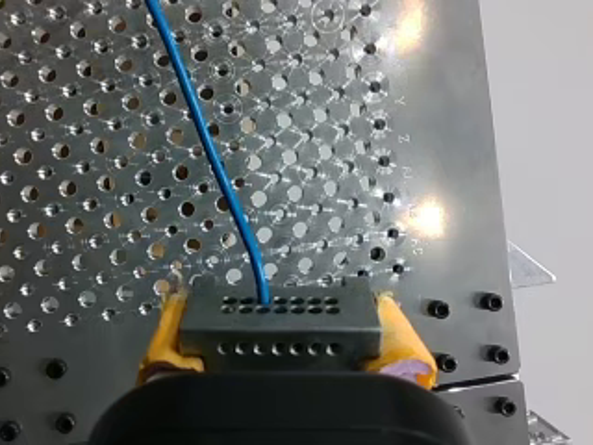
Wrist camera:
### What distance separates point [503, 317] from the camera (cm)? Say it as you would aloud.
thirty-two centimetres

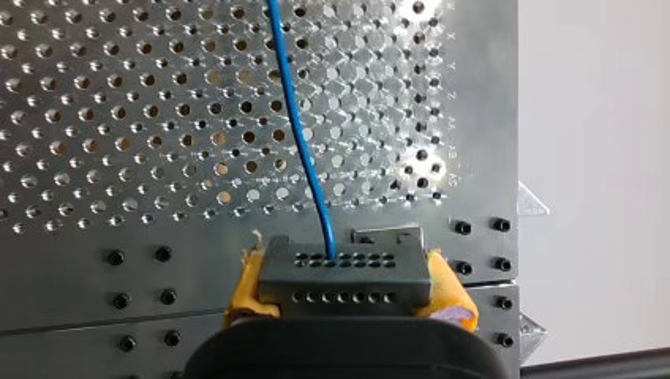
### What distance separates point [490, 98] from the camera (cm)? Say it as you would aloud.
thirty-four centimetres

